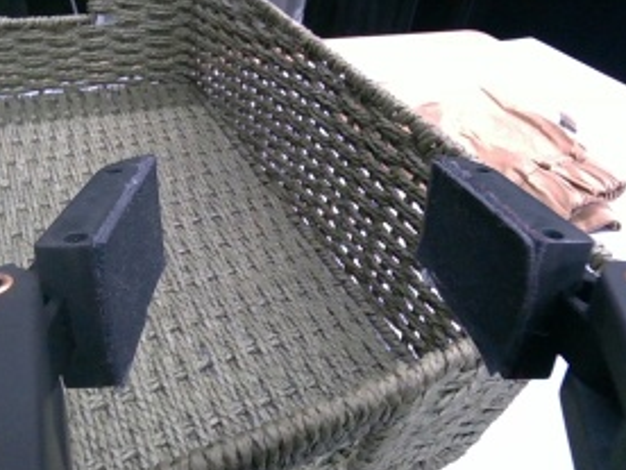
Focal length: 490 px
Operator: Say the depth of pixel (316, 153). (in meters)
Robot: 0.288 meters
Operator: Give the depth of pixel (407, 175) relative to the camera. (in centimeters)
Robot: 22.9 centimeters
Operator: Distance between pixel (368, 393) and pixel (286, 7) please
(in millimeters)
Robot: 1930 millimeters
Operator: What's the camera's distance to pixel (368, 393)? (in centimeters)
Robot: 11.9 centimeters
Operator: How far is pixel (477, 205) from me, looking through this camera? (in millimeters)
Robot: 96 millimeters
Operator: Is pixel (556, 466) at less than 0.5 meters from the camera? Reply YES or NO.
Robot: YES
